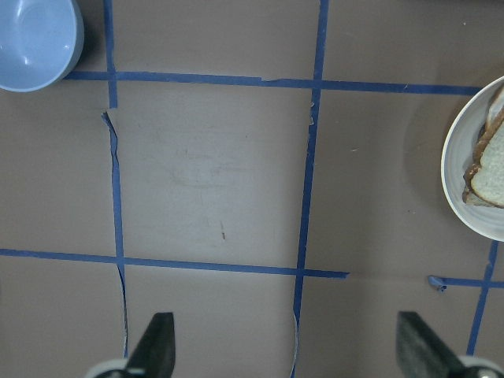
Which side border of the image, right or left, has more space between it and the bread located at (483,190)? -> Left
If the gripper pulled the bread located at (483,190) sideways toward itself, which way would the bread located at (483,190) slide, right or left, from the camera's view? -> Left
